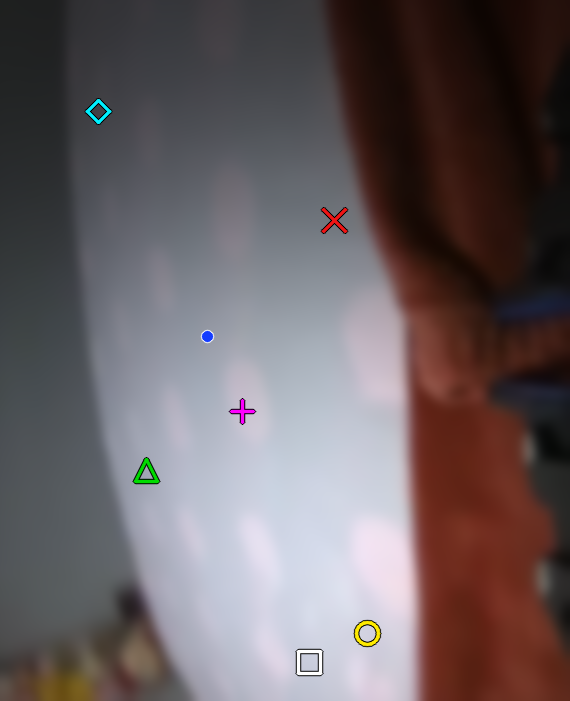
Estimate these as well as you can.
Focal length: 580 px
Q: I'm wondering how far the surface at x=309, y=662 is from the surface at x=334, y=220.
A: The distance is about 355 mm.
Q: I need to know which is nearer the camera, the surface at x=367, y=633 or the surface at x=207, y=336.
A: The surface at x=367, y=633 is closest.
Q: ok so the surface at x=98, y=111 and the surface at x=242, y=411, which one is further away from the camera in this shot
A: The surface at x=98, y=111 is more distant.
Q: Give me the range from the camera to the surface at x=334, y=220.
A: It's roughly 301 mm from the lens.
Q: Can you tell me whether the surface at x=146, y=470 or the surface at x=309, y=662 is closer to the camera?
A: The nearer one is the surface at x=309, y=662.
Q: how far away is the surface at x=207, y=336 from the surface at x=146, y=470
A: Estimated: 301 mm.
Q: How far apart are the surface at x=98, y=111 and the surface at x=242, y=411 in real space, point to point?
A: My estimate is 418 mm.
